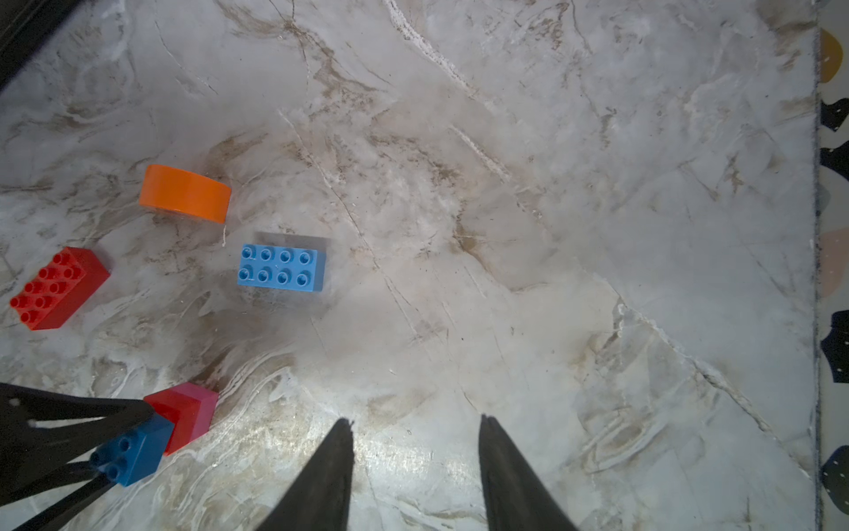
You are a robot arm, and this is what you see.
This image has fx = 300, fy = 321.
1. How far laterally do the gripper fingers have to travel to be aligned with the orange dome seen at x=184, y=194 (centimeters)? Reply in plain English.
Estimate: 19.0cm left.
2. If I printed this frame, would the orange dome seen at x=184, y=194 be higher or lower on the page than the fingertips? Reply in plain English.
The orange dome seen at x=184, y=194 is higher in the frame.
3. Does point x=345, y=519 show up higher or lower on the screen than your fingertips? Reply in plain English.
Point x=345, y=519 is lower in the photo.
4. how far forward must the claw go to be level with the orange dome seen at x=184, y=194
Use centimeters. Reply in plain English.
Roughly 17.3cm.
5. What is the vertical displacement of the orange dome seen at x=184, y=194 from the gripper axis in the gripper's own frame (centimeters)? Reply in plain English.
Shift 2.6cm up to line up.
